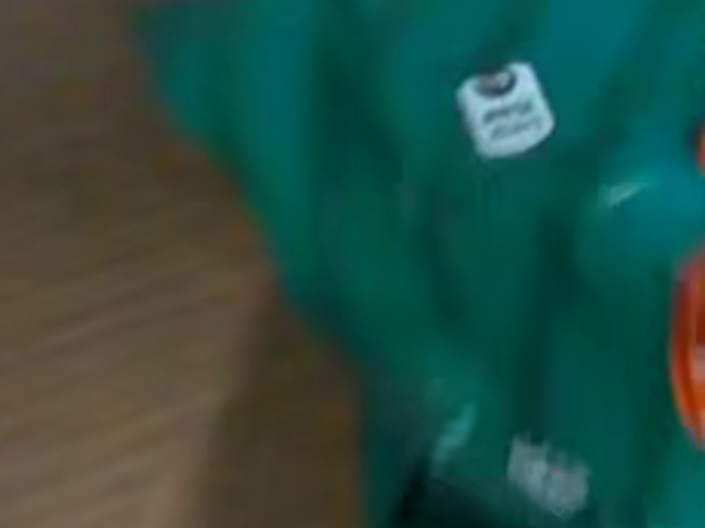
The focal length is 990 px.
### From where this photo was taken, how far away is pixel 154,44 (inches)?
8.4in

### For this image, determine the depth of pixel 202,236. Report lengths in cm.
21.1cm

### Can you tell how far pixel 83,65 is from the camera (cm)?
21.7cm

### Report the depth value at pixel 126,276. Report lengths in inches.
8.3in

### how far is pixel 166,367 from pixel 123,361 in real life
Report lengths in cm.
0.8cm

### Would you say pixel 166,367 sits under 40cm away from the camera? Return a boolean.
true

